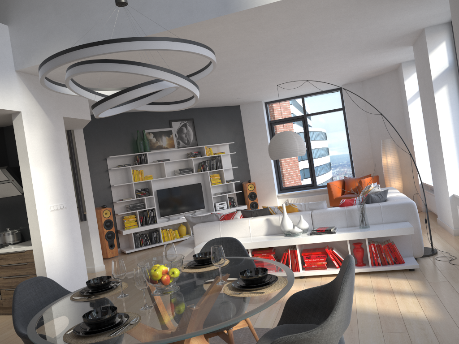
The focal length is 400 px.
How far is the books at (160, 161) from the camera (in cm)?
889.9
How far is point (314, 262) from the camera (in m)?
4.822
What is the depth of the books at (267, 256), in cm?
500.2
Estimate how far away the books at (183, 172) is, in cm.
915.8
